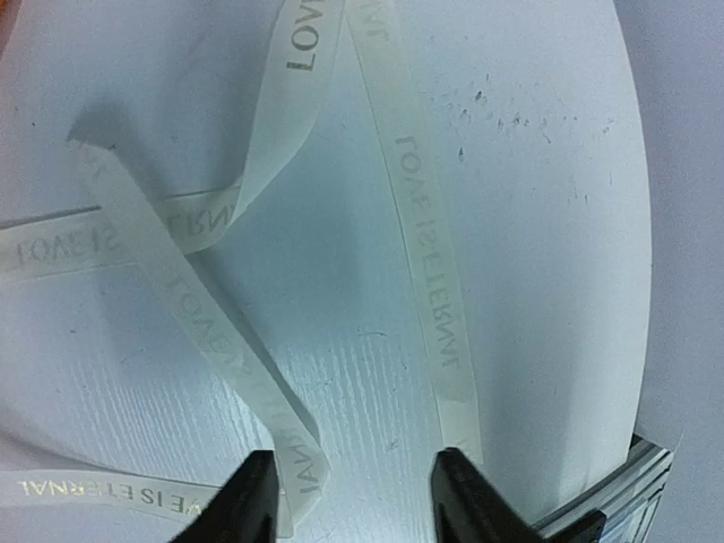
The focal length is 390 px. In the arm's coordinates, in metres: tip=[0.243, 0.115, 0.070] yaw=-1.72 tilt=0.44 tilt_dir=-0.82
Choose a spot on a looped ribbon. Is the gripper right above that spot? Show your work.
Looped ribbon: at (302, 50)
Spot straight below the gripper: (309, 368)
Offset right in the image ≈ -0.002 m
Offset up in the image ≈ 0.138 m
Image right, in the arm's axes = (cos(yaw), sin(yaw)) = (cos(-1.72), sin(-1.72)) = (-0.149, -0.989)
Image up, in the arm's axes = (-sin(yaw), cos(yaw)) = (0.989, -0.149)
Move = offset right × image right + offset up × image up = -0.002 × (-0.149, -0.989) + 0.138 × (0.989, -0.149) = (0.137, -0.019) m
Target = tip + move = (0.243, 0.115) + (0.137, -0.019) = (0.380, 0.096) m
Length of the move = √(0.137² + (-0.019)²) = 0.138 m
Lined up (within 0.02 m)? 0.138 ≥ 0.02, so no
